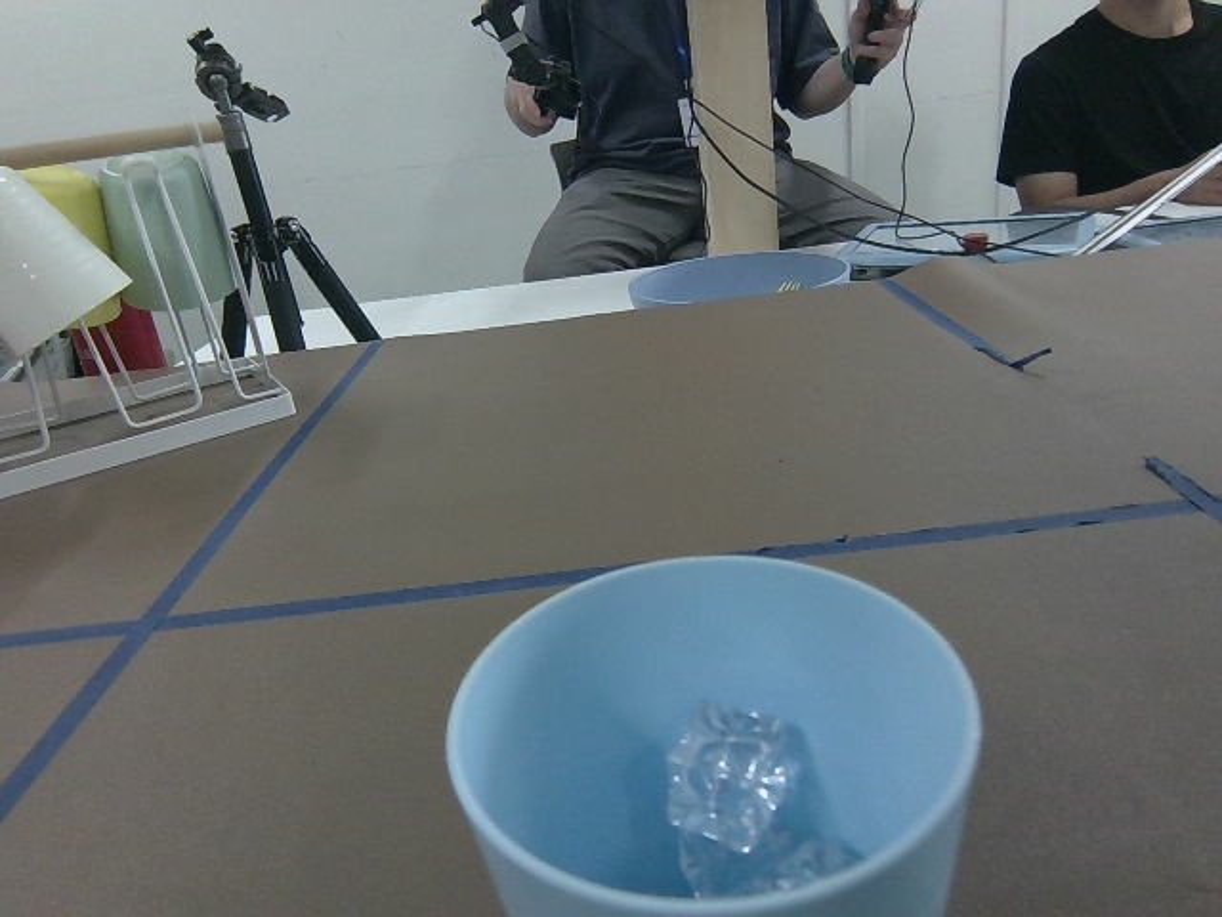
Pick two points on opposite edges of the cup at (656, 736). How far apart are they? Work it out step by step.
Physical span: about 7.7 cm
Edge pixels: (447, 736), (980, 736)
Apparent span = 980 - 447 = 533 px
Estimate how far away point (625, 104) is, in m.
1.583
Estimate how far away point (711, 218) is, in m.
1.253
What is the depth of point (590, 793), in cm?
16.0
